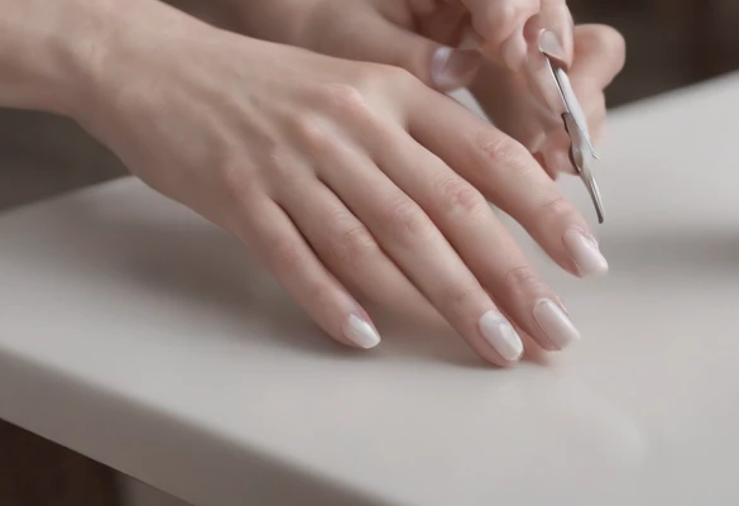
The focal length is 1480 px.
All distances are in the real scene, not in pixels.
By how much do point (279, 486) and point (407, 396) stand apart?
0.06m

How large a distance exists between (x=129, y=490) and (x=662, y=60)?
98cm

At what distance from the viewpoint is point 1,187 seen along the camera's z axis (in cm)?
281

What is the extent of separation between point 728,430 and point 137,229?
30 centimetres

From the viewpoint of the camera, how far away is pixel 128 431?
20.4 inches

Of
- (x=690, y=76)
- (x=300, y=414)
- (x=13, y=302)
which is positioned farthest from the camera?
(x=690, y=76)

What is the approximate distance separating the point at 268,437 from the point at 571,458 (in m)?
0.10

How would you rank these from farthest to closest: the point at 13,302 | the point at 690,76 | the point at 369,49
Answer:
the point at 690,76 > the point at 369,49 > the point at 13,302

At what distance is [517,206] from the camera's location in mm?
581

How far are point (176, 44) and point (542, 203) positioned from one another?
170 mm

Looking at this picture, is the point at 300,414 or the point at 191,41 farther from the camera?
the point at 191,41

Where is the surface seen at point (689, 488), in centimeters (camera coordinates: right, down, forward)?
(10, 7, 44)

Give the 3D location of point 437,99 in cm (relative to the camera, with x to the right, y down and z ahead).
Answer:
(3, -6, 60)

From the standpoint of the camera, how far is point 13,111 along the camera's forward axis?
2872mm

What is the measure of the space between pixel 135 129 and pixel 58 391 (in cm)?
12

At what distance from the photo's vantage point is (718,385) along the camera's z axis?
0.51 meters

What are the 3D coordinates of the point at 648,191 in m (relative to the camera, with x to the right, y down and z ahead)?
(0.14, -0.03, 0.71)

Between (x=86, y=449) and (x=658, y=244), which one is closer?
(x=86, y=449)

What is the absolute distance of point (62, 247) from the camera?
66 centimetres

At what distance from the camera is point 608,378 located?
518mm

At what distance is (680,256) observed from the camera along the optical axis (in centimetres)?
63

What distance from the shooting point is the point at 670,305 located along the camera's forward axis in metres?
0.58
